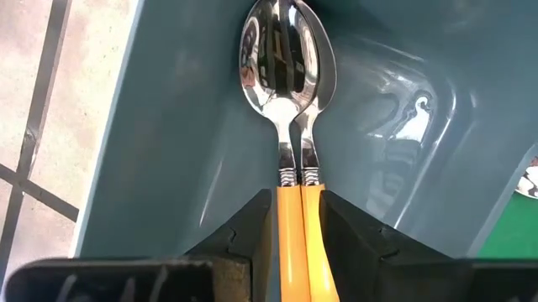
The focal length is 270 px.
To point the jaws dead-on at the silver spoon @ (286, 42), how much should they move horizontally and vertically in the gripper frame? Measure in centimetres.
left by 0.3 cm, up by 6.1 cm
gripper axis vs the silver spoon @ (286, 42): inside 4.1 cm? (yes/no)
no
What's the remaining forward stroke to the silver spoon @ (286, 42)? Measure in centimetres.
4.0 cm
